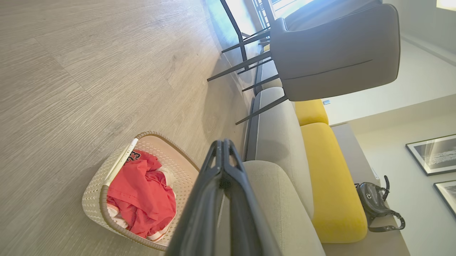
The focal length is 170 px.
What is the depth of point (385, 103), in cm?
217.2
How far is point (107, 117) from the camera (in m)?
0.501
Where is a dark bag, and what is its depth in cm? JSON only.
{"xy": [377, 204], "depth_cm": 148.1}
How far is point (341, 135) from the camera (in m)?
2.210
